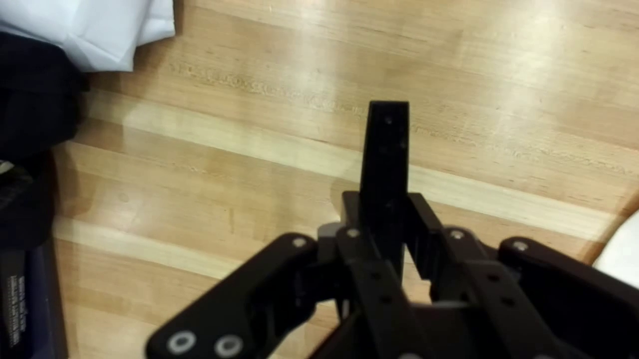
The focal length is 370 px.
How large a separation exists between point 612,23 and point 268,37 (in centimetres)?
23.9

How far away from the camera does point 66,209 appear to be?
353 mm

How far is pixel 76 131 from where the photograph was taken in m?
0.290

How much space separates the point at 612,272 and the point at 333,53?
0.290m

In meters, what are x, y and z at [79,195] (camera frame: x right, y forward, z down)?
(-0.227, 0.346, 0.015)

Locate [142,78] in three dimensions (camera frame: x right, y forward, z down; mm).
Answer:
(-144, 298, -83)

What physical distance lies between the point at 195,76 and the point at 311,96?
0.095 m

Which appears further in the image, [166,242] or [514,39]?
[166,242]

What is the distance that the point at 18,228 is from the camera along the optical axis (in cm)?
29.5

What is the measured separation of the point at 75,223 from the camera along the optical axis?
358mm

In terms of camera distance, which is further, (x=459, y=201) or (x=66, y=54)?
(x=459, y=201)

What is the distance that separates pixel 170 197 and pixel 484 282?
0.301 metres

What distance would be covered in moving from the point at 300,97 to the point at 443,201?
0.481 feet

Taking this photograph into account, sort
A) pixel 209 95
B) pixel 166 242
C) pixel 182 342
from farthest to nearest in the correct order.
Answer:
pixel 166 242 → pixel 209 95 → pixel 182 342

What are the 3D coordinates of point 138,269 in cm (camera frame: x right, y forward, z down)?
(-18.3, 37.0, 9.0)

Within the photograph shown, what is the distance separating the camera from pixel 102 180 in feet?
1.106

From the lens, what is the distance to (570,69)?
26.1 cm

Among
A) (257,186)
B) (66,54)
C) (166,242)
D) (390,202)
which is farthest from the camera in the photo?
(166,242)

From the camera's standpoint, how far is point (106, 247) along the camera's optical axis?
1.195ft

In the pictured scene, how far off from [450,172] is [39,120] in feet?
1.015

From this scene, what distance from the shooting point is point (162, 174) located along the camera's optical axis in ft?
1.075

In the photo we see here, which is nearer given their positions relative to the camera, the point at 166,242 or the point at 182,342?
the point at 182,342

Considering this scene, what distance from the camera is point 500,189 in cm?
29.9
